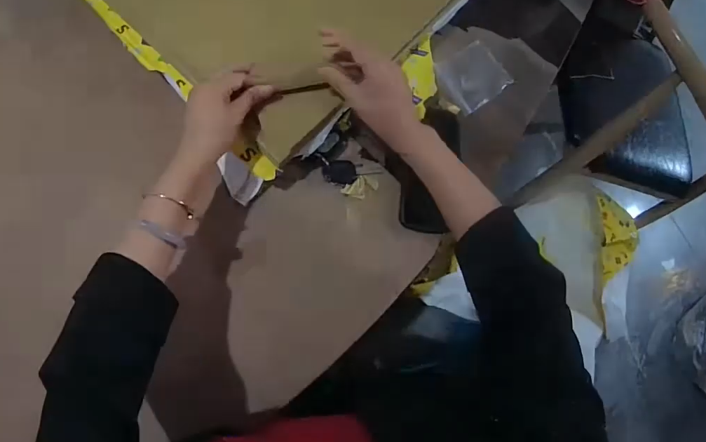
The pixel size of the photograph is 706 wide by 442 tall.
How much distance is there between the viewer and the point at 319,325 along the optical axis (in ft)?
1.596

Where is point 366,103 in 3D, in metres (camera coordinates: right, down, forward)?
(0.016, -0.116, 0.424)

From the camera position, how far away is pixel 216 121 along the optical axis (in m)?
0.403

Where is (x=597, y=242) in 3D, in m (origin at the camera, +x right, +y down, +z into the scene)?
(0.651, 0.079, 0.996)

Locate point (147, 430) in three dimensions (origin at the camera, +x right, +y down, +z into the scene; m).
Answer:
(-0.200, 0.236, 0.386)

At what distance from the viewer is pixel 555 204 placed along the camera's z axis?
3.389ft

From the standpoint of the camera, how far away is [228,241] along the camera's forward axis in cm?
49.1

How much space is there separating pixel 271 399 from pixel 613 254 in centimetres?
96.8

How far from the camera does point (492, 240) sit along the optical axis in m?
0.423

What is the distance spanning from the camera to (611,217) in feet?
2.872

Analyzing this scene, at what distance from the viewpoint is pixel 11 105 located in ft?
1.664

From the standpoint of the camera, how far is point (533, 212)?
105.2 centimetres

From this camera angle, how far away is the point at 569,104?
2.580ft

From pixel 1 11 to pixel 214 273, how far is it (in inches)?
23.40
